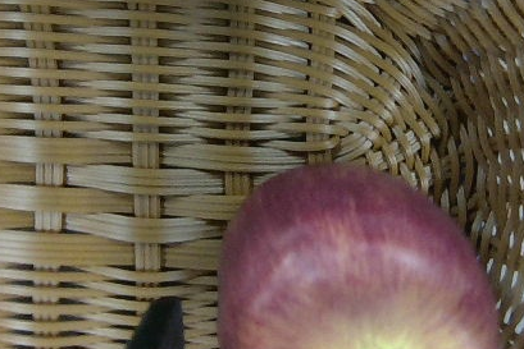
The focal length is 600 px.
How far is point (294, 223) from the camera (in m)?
0.164
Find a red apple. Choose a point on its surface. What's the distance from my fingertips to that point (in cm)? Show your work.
Where the fingertips would meet: at (359, 311), depth: about 16.0 cm
Red apple: at (356, 301), depth: about 15.4 cm
Ahead = object depth - fingertip depth = 15.4 - 16.0 = -0.6 cm
Right of the fingertips: about -0.1 cm
Down from the fingertips: about -0.5 cm
Total distance = sqrt(ahead^2 + right^2 + down^2) = sqrt((-0.6)^2 + (-0.1)^2 + (-0.5)^2) = 0.8 cm
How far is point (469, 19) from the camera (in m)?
0.194
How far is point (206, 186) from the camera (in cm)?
20.7
